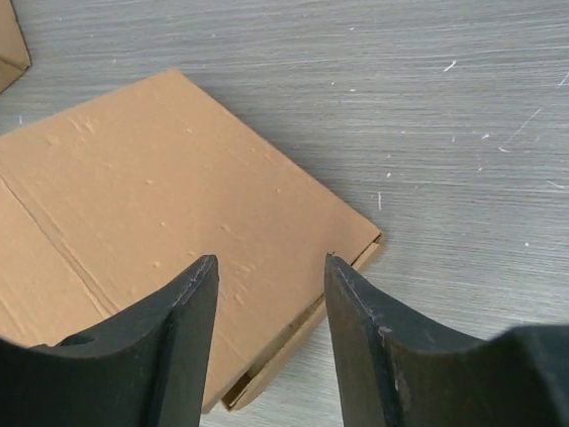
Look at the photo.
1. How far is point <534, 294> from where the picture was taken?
0.319 meters
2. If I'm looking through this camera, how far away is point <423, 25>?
0.372 meters
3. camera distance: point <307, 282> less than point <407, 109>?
yes
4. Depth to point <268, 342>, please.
0.239 meters
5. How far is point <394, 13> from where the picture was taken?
0.382 meters
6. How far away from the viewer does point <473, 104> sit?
0.351 meters
